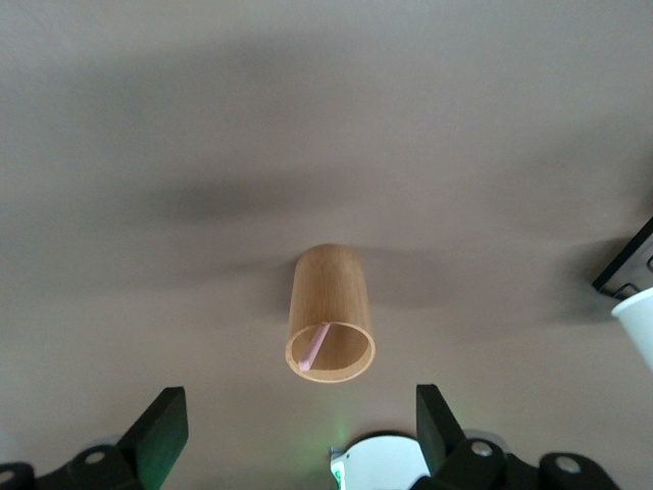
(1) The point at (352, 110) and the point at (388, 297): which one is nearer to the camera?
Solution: point at (352, 110)
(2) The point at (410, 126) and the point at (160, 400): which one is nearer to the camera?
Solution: point at (160, 400)
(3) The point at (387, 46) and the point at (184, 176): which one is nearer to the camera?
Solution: point at (387, 46)
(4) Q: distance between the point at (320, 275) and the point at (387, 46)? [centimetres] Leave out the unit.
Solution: 21.9
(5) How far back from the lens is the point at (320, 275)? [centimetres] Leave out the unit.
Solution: 40.2
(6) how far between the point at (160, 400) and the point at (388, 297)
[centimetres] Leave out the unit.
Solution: 37.4
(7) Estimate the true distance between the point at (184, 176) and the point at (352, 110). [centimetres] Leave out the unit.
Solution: 18.2
